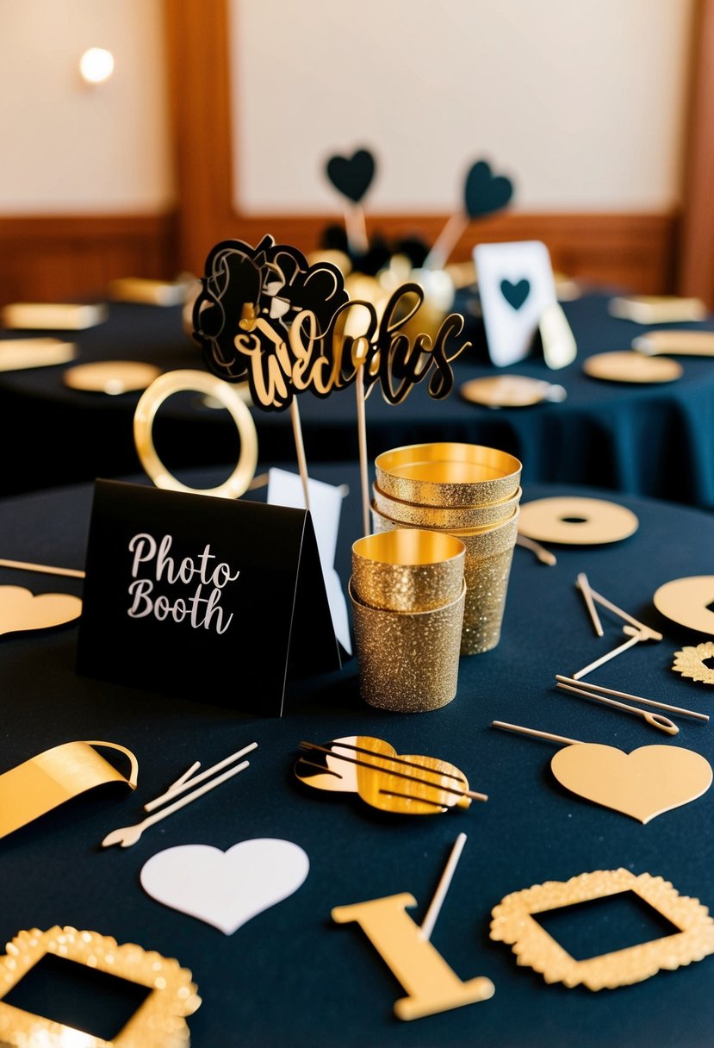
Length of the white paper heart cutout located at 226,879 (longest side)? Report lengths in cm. 10.1cm
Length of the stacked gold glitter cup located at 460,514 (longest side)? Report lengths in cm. 15.6cm
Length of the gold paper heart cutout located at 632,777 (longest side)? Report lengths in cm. 10.6cm
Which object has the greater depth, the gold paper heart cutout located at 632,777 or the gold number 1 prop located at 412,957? the gold paper heart cutout
